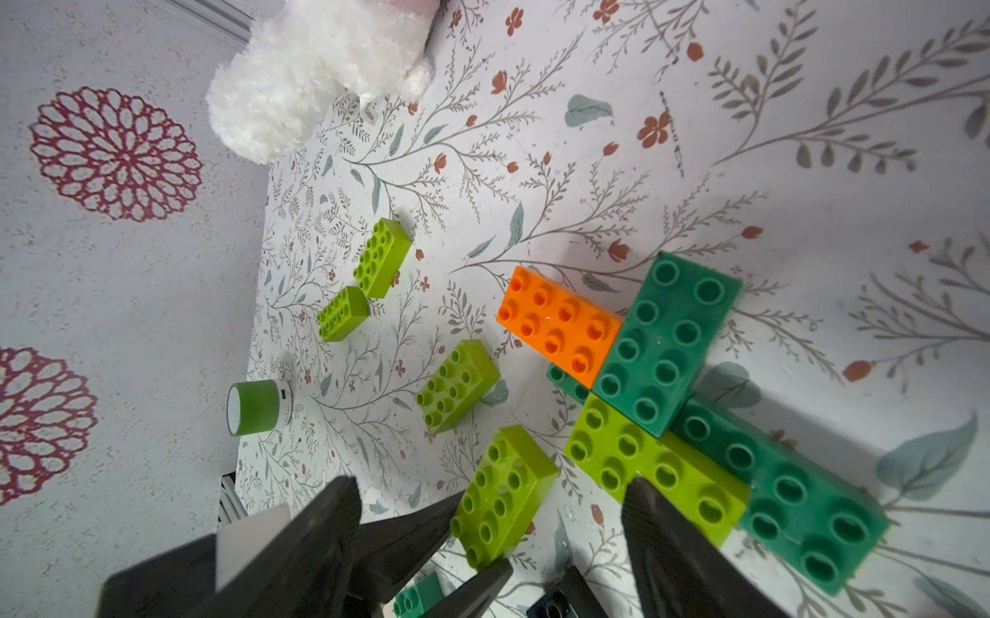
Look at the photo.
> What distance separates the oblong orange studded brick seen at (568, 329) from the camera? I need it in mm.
166 millimeters
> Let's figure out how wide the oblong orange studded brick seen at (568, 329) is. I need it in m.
0.032 meters
